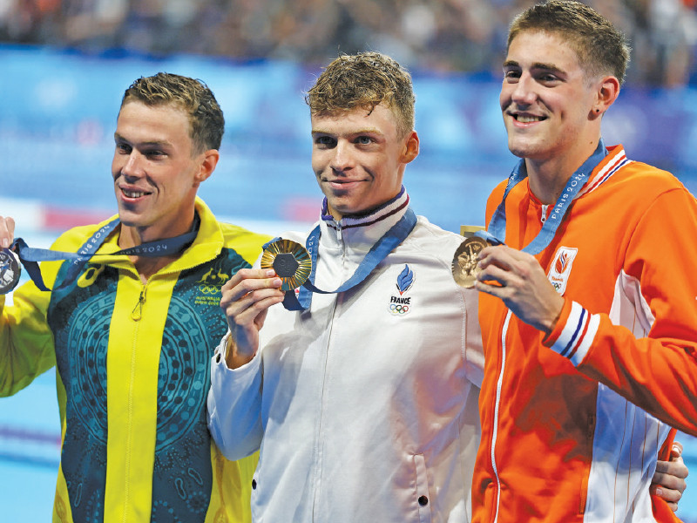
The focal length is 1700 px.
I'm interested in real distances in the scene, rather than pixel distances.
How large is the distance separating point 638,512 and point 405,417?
2.37 ft

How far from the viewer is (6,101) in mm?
23656

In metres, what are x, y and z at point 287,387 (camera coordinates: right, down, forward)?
(-0.17, 0.35, 4.73)

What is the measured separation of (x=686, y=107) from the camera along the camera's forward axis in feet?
62.0

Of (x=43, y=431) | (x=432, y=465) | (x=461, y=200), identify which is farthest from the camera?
(x=461, y=200)

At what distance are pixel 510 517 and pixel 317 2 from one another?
19063 mm

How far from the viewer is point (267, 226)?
1728cm

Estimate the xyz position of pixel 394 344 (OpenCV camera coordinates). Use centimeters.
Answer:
(12, 22, 452)

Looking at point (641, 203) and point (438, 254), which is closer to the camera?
point (641, 203)

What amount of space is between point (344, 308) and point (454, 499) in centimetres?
60

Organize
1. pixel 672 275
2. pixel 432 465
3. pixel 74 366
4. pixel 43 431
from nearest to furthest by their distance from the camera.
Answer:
pixel 672 275 → pixel 432 465 → pixel 74 366 → pixel 43 431

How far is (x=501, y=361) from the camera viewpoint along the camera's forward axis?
4.29 metres

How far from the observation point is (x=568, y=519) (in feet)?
13.1

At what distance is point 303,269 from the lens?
4.54 meters

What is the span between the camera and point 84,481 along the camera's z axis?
5.33 metres

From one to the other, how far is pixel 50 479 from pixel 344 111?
6.72 metres

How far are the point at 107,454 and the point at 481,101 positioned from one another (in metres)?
14.8

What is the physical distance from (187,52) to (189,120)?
17646 millimetres

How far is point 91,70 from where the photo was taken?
906 inches

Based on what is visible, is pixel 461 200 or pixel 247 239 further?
pixel 461 200

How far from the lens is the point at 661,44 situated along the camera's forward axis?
65.3ft

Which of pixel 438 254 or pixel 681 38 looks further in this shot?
pixel 681 38

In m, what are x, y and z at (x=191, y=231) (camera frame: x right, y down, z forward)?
(-0.53, -0.10, 5.75)
